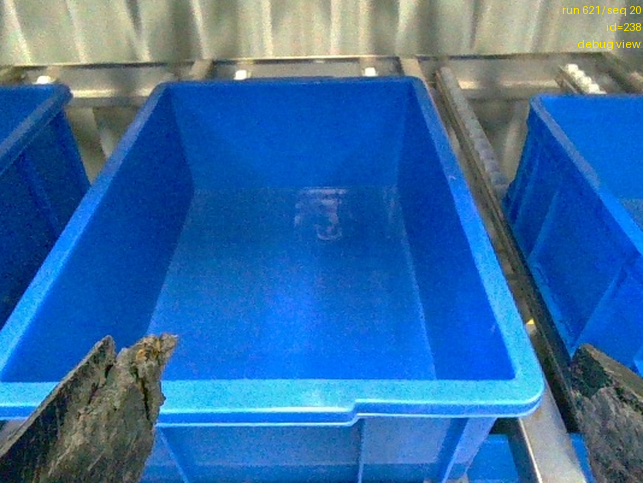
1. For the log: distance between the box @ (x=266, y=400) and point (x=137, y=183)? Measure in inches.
14.2
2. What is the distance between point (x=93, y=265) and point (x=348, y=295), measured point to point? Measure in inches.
11.2
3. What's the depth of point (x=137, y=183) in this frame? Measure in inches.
21.6
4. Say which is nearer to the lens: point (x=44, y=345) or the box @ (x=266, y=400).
box @ (x=266, y=400)
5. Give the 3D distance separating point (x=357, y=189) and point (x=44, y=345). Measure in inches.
20.3
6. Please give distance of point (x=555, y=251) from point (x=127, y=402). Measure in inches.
20.4
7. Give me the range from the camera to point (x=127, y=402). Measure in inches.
3.3
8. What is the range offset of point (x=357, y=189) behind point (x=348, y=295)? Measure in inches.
7.2
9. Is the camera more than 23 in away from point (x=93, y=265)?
no
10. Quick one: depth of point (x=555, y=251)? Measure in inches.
20.3
